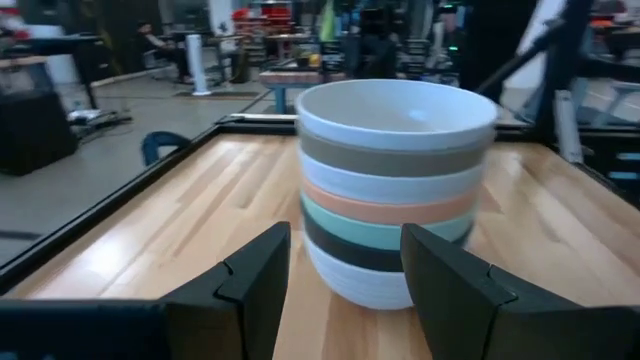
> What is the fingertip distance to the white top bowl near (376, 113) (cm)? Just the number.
23
